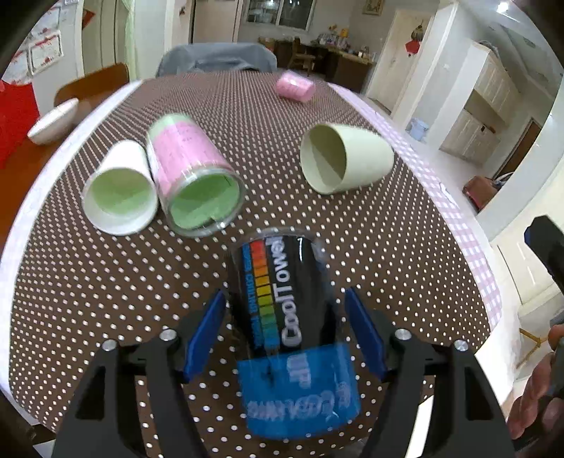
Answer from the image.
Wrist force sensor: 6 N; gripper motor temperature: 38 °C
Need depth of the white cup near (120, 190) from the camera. 15.7 cm from the camera.
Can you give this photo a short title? Scattered cups on a polka-dot tablecloth
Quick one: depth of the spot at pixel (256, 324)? Maybe 9.5 cm.
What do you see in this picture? I see my black gripper near a black and blue object marked 'Coolnow' on a brown dotted tablecloth, with several pastel cups lying behind it in a room.
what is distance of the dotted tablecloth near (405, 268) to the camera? Around 20.4 cm.
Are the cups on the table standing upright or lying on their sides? The cups are lying on their sides.
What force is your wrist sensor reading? 6 N
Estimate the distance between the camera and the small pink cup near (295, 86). I'd estimate 37.4 cm.
